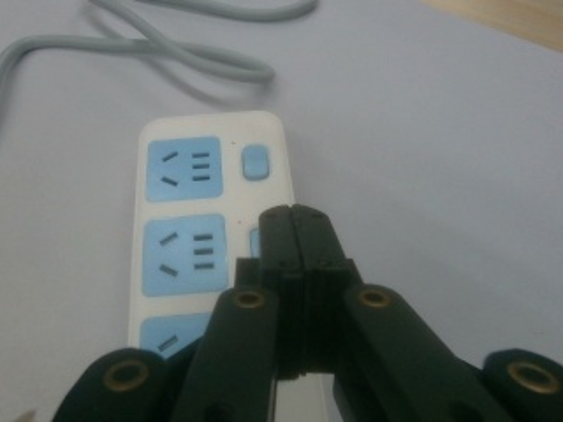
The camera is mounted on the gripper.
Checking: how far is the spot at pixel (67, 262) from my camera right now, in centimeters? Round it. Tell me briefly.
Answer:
Along the camera's viewing axis, the spot at pixel (67, 262) is 18 cm out.
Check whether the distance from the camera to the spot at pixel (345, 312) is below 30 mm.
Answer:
no
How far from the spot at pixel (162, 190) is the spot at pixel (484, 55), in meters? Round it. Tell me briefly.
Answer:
Between the spot at pixel (484, 55) and the spot at pixel (162, 190), the distance is 0.23 m.
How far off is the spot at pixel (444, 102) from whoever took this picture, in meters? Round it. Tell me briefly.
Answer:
In camera coordinates, the spot at pixel (444, 102) has a depth of 0.24 m.
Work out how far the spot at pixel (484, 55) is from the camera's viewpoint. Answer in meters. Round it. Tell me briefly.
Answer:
In camera coordinates, the spot at pixel (484, 55) has a depth of 0.26 m.
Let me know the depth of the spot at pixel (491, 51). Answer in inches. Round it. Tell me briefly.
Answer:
From where the picture was taken, the spot at pixel (491, 51) is about 10 in away.
